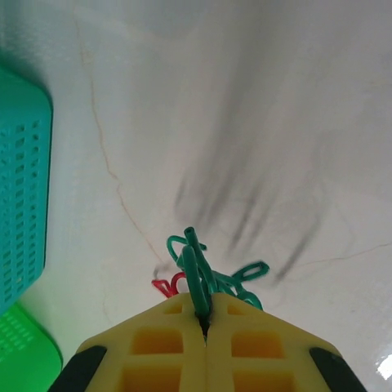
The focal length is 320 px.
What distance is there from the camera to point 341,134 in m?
0.141

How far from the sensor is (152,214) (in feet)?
0.722

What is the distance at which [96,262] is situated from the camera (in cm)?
27.4

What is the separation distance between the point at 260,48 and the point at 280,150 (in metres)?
0.049

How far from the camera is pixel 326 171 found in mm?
149

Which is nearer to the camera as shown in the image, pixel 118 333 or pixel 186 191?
pixel 118 333

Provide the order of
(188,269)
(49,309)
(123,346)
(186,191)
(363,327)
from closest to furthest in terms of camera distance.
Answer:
(123,346)
(188,269)
(363,327)
(186,191)
(49,309)

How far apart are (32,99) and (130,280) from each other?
150mm

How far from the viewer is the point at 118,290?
0.270m

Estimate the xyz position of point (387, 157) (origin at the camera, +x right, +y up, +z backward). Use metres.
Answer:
(0.081, 0.016, -0.134)

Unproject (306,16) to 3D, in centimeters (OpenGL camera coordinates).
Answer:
(4.7, 7.6, -13.3)

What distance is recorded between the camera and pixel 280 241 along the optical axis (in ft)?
0.570

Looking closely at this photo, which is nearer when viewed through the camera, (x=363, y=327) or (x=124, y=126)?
(x=363, y=327)

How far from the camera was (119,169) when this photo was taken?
0.730 feet

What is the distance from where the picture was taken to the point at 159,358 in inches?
2.37

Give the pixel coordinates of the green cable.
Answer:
[198,273]

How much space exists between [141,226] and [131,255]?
31 mm

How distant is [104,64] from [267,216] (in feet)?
0.448
